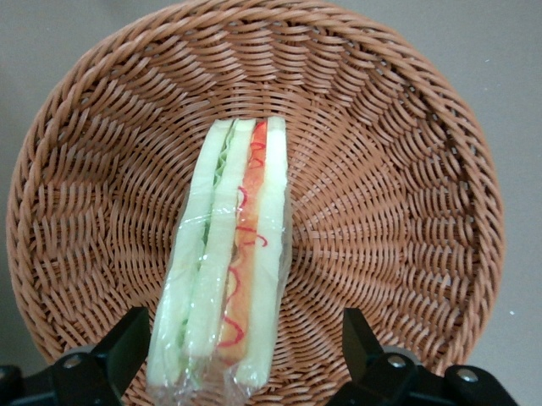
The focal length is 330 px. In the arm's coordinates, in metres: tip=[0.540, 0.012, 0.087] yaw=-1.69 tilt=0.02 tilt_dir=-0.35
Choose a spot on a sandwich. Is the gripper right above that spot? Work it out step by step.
Sandwich: at (229, 263)
Spot straight below the gripper: (248, 312)
Gap right in the image ≈ -0.008 m
Gap up in the image ≈ 0.029 m
Image right, in the arm's axes = (cos(yaw), sin(yaw)) = (cos(-1.69), sin(-1.69)) = (-0.119, -0.993)
Image up, in the arm's axes = (-sin(yaw), cos(yaw)) = (0.993, -0.119)
Move = gap right * image right + gap up * image up = -0.008 * (-0.119, -0.993) + 0.029 * (0.993, -0.119) = (0.030, 0.004) m
Target = tip + move = (0.540, 0.012) + (0.030, 0.004) = (0.570, 0.016) m
Distance to move = sqrt(0.030^2 + 0.004^2) = 0.030 m
Lined up (within 0.02 m)? 0.030 >= 0.02, so no
